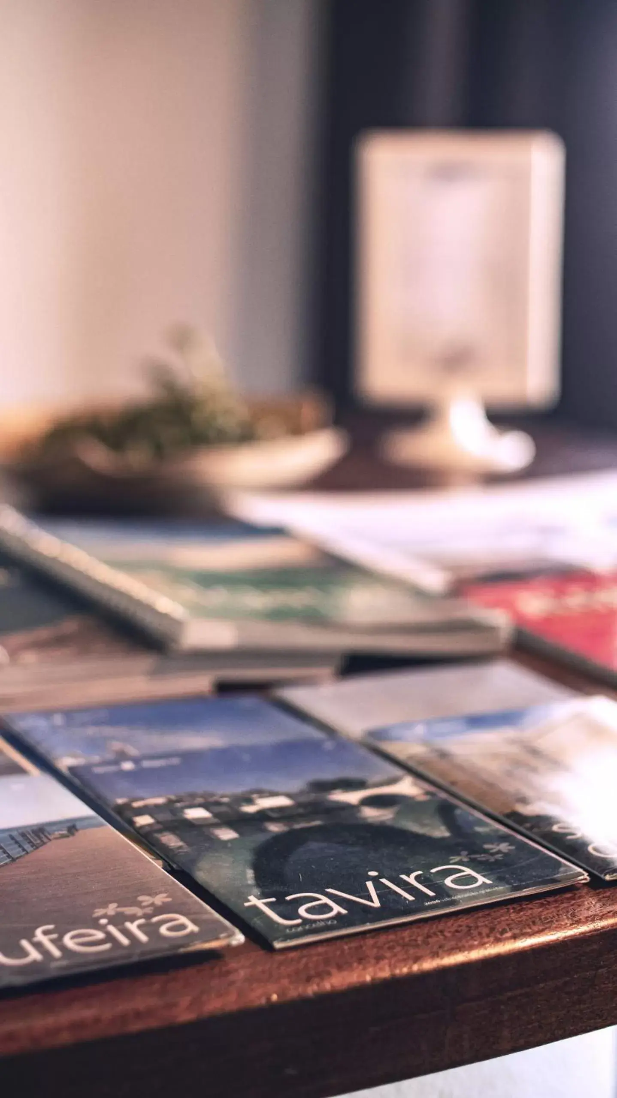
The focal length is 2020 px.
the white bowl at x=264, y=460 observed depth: 1.095 m
